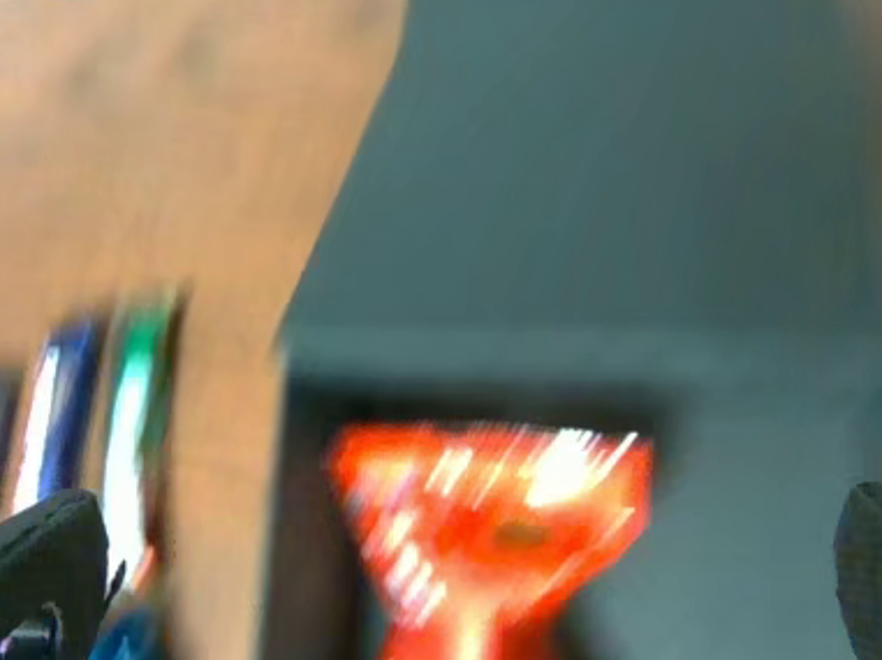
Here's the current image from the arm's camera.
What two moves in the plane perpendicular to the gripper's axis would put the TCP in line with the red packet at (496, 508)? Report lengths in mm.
You'd move 12 millimetres to the right and 110 millimetres down.
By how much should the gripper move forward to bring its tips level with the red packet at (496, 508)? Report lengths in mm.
Close to 129 millimetres.
